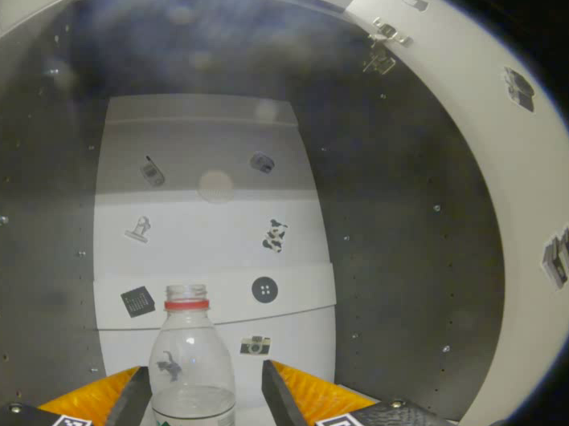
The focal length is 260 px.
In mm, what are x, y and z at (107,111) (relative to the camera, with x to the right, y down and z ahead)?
(-335, -251, 395)

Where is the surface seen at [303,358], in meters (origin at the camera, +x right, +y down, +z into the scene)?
(0.051, 0.273, 0.375)

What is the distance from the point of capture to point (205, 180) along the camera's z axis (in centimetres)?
42.2

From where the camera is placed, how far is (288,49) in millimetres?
387

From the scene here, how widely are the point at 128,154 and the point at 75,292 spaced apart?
0.29 metres

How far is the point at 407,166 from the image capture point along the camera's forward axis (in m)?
0.30

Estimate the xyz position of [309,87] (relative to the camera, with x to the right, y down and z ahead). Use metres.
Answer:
(0.074, -0.302, 0.494)

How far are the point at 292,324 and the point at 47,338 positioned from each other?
35.2 centimetres

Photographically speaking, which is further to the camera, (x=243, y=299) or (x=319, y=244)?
(x=319, y=244)

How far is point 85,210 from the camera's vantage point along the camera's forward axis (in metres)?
0.28

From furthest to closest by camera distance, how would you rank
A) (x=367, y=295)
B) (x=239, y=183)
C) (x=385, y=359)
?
(x=239, y=183), (x=367, y=295), (x=385, y=359)

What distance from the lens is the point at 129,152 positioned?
38.5 cm

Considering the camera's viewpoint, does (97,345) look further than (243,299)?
No

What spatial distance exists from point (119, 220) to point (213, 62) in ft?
1.22

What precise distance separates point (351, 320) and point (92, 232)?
1.469 feet

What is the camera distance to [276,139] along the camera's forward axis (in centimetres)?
52.8

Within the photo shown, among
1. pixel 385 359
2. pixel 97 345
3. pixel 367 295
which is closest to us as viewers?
pixel 97 345

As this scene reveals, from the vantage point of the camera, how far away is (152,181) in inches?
15.01

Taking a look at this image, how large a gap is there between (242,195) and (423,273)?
316mm

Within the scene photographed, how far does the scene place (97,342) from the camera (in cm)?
24.1

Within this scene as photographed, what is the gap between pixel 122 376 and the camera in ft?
0.31

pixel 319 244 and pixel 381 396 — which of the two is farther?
pixel 319 244

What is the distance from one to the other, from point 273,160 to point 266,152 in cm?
2.2
